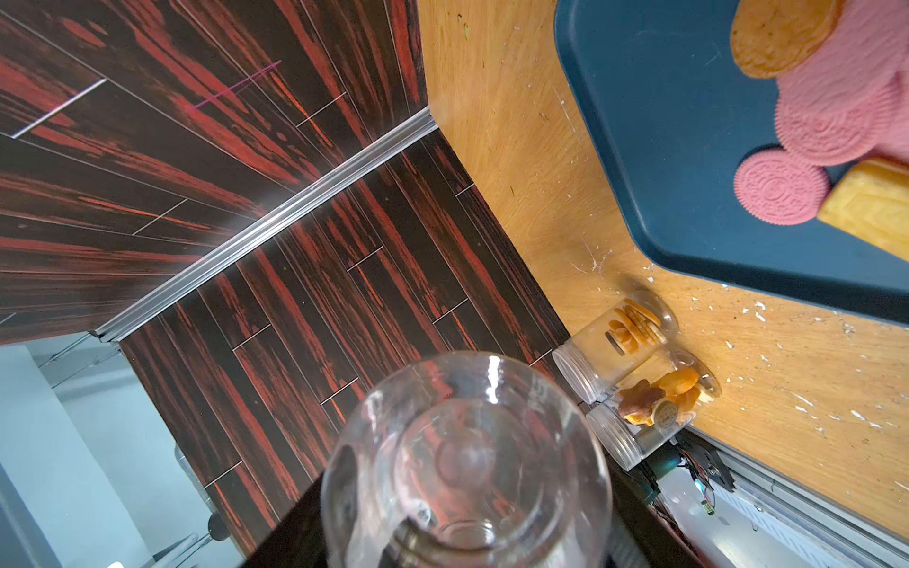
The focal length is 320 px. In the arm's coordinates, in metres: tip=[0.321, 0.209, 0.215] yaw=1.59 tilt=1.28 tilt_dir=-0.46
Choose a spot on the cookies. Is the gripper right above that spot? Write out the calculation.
Cookies: pixel (826, 122)
Going straight down, the gripper lands: right of the picture
Offset right in the picture ≈ -0.016 m
Offset up in the picture ≈ -0.032 m
Picture right, in the arm's axes = (cos(yaw), sin(yaw)) = (cos(1.59), sin(1.59)) = (-0.019, 1.000)
Picture up, in the arm's axes = (-sin(yaw), cos(yaw)) = (-1.000, -0.019)
Move = offset right * picture right + offset up * picture up = -0.016 * (-0.019, 1.000) + (-0.032) * (-1.000, -0.019) = (0.032, -0.015) m
Goal = tip + move = (0.321, 0.209) + (0.032, -0.015) = (0.353, 0.194) m
Distance to move = sqrt(0.032^2 + (-0.015)^2) = 0.035 m
Lined up (within 0.02 m)? 0.035 >= 0.02, so no
